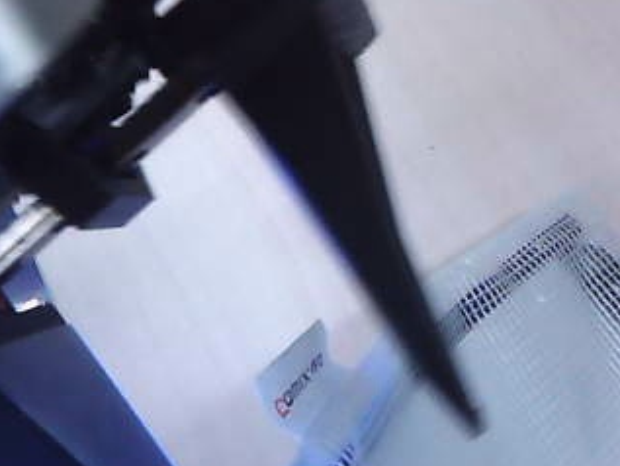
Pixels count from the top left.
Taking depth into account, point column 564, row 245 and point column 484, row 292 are thirty-nine millimetres apart.
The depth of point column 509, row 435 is three hundred fifty-seven millimetres.
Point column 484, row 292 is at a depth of three hundred eighty millimetres.
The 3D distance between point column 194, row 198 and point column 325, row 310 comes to eighty-two millimetres.
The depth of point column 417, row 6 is four hundred thirty-three millimetres.
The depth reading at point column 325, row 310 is three hundred eighty-six millimetres.
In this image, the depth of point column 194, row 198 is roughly four hundred twelve millimetres.
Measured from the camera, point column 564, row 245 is three hundred eighty-three millimetres away.
